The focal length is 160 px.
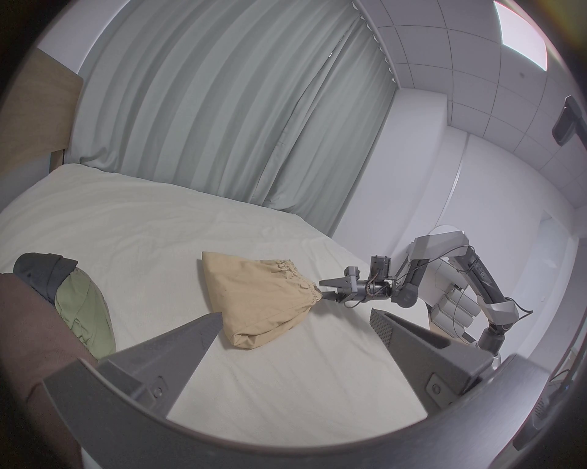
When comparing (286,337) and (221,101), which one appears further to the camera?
(221,101)

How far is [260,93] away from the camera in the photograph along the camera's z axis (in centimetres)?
85.8

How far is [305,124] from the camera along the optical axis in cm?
121.2

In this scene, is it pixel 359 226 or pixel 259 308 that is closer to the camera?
pixel 259 308

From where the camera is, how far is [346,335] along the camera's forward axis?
358mm

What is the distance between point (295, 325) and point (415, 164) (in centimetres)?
232.8

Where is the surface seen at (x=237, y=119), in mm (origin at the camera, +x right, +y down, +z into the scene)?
(-376, -781, 891)

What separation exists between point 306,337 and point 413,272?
0.31 m

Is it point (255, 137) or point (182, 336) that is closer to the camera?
point (182, 336)

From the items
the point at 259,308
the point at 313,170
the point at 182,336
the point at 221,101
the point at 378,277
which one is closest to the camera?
the point at 182,336

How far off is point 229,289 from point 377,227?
212.7cm

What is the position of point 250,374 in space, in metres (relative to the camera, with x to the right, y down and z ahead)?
(-0.067, 0.219, 0.193)

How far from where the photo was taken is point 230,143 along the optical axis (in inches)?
37.54

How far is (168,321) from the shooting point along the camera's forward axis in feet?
0.66

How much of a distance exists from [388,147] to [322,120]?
3.887 ft

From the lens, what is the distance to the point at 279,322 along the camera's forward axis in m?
0.28

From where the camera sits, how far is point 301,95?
1.04m

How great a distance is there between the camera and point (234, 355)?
211mm

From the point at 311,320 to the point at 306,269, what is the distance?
0.26 metres

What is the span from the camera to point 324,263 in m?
0.76

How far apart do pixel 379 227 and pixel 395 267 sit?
2.215 feet

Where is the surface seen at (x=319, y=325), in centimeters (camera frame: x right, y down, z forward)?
(6.7, 22.6, 36.1)

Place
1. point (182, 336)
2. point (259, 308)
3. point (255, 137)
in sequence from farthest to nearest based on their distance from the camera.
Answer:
1. point (255, 137)
2. point (259, 308)
3. point (182, 336)
